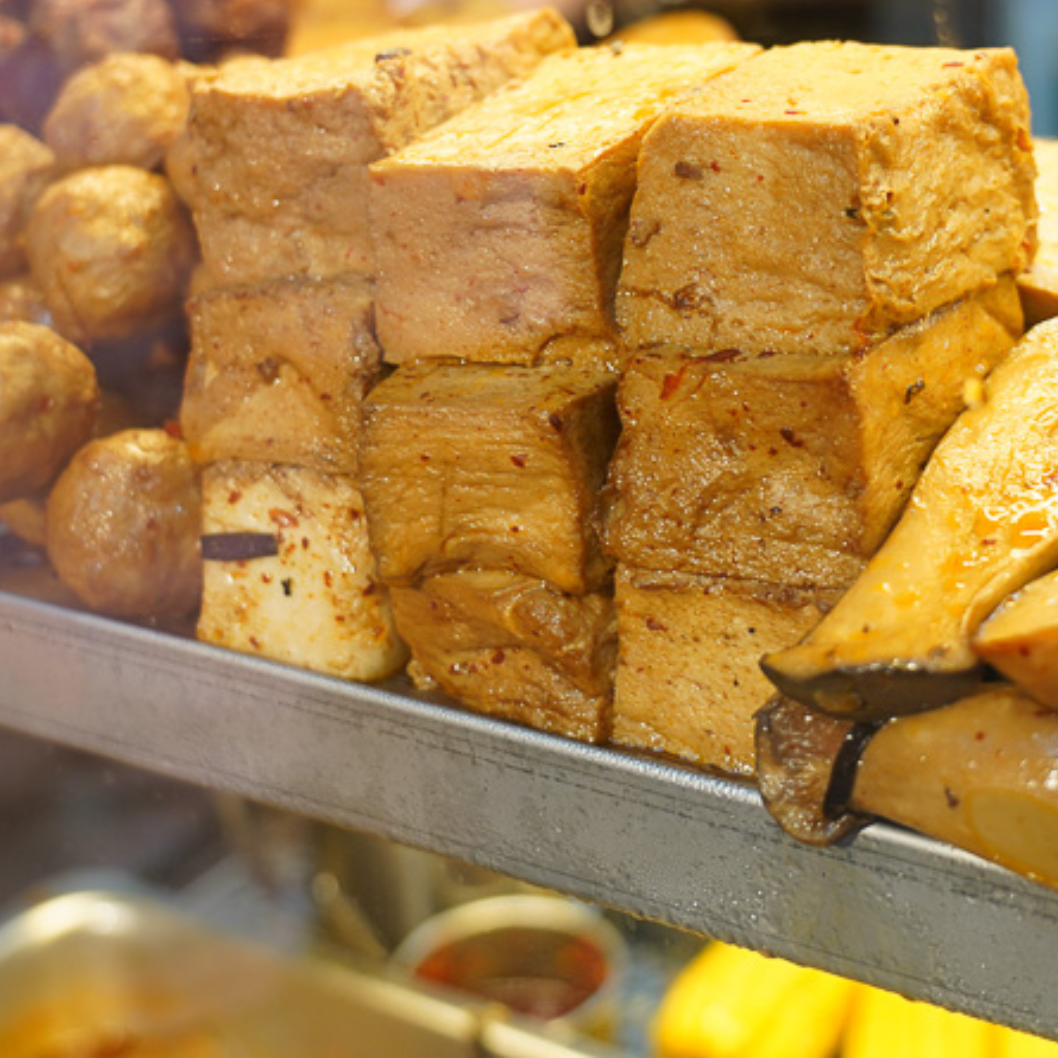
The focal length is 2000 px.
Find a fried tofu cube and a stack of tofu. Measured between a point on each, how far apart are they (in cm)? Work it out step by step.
Fried tofu cube: pixel (826, 200), depth ~ 32.7 cm
Stack of tofu: pixel (797, 350), depth ~ 33.6 cm
Gap across the image ~ 2.5 cm
Depth gap = 33.6 - 32.7 = 0.9 cm
Straight-line distance = sqrt(gap across the image**2 + depth gap**2) = sqrt(2.5**2 + 0.9**2) = 2.7 cm
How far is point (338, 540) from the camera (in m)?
0.386
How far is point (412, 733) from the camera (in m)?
0.376
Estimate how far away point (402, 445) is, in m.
0.360
